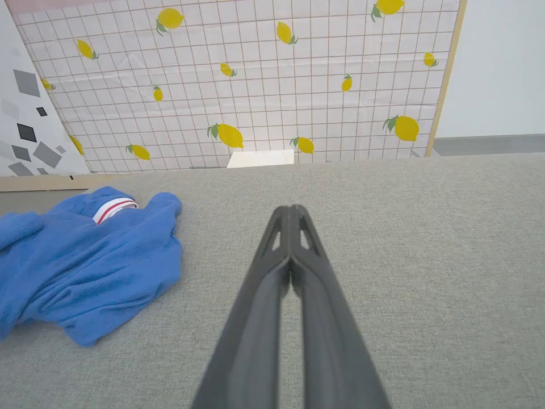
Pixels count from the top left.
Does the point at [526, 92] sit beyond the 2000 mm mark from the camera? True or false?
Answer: False
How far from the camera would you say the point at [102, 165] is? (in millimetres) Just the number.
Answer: 1073
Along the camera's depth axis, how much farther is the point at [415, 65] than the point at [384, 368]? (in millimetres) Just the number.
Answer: 577
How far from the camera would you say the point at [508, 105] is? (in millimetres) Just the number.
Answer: 1000
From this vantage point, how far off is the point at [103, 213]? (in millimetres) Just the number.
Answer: 353
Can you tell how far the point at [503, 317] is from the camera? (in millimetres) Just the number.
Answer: 214
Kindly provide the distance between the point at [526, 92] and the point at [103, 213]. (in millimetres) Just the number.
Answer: 1391
